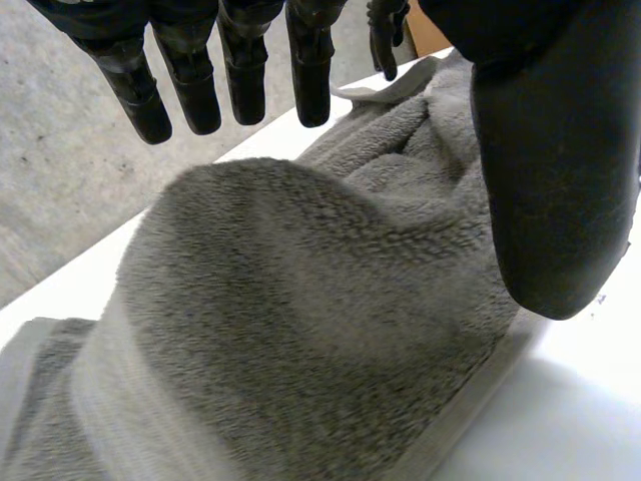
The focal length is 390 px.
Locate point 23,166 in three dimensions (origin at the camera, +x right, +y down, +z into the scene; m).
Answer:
(-0.424, -0.110, 0.555)

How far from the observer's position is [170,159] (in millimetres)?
708

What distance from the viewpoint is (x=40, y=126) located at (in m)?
0.569

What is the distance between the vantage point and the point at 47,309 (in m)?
0.467

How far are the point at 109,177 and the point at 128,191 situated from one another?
0.118 feet

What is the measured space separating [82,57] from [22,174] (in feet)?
0.676

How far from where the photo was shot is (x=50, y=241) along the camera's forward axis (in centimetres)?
57.8

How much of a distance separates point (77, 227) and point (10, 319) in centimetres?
16.6

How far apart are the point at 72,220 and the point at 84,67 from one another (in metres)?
0.241

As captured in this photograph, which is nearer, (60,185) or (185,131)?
(60,185)

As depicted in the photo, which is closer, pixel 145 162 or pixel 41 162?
pixel 41 162

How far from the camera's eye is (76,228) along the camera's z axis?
23.69 inches

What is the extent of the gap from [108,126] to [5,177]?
16.4cm

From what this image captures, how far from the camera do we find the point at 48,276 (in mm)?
574

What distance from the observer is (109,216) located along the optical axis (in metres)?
0.635

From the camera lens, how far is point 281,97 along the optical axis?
89.0cm

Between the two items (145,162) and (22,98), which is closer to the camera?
(22,98)

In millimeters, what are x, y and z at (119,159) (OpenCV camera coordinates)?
(-334, -139, 646)

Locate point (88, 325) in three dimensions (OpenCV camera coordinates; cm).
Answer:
(-13.3, 4.6, 22.3)

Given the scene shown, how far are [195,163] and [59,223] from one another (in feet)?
0.827

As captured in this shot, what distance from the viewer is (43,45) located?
57.1 centimetres
